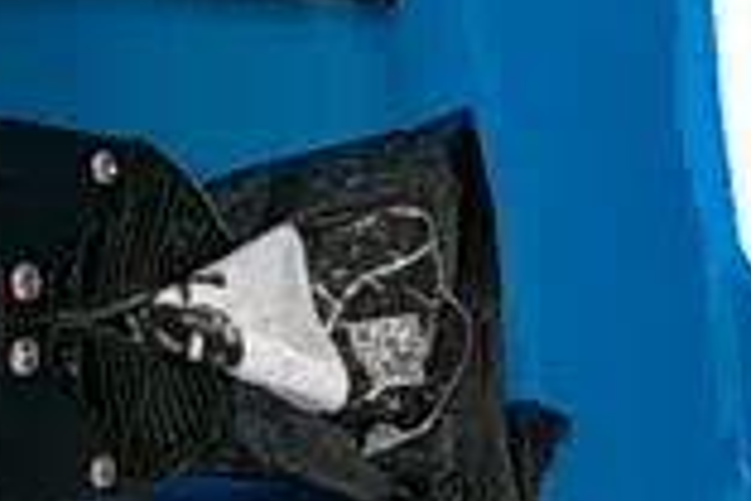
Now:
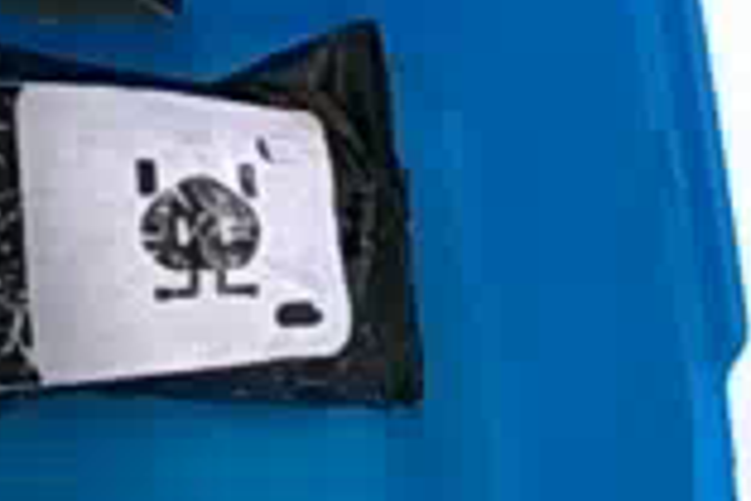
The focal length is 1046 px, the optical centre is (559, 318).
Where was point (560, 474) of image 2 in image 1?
[541, 82]
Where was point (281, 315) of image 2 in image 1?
out of view
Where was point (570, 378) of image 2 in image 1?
out of view
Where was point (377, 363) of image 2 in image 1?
out of view
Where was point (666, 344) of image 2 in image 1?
out of view
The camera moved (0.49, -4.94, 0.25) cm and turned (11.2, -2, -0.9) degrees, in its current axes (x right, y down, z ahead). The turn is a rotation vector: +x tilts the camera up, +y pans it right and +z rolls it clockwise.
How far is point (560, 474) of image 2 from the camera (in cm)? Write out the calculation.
Same point in image 1: (541, 82)
Lens distortion: small
Without the rotation = (541, 82) rotated by (-11.2, 2, 0.9) degrees = (580, 290)
Shift in y = 290 - 474 = -184 px
Pixels from centre = 290 - 318 = -28 px
Depth = (focal length * move down - pixels from centre * move ahead) / shift = (1046 * (-4.94) - (-28) * 0.25) / (-184) = (-5167.24 - (-7)) / (-184) = -5160.24 / (-184) = 28.0 cm
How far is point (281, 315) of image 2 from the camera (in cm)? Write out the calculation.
Same point in image 1: out of view, so can't triangulate
Depth by eye ~ 22.1 cm
